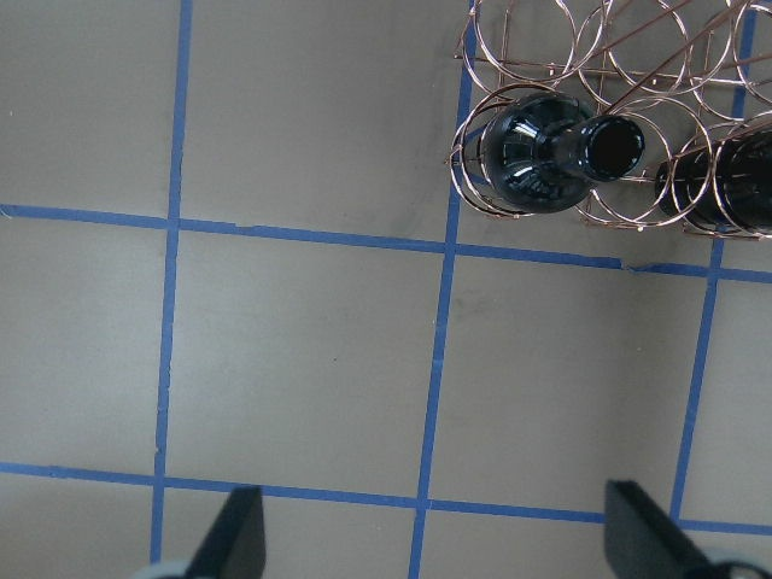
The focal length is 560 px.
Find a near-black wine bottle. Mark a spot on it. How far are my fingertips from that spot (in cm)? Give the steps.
Where the fingertips would meet: pixel (429, 491), depth ≈ 16.0 cm
Near-black wine bottle: pixel (545, 147), depth ≈ 29.5 cm
Ahead = object depth - fingertip depth = 29.5 - 16.0 = 13.5 cm
Right of the fingertips ≈ 7.1 cm
Down from the fingertips ≈ -13.2 cm
Distance = √(ahead² + right² + down²) = √(13.5² + 7.1² + (-13.2)²) = 20.2 cm
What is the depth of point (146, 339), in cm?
50.5
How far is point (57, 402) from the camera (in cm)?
51.1
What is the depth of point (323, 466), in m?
0.519
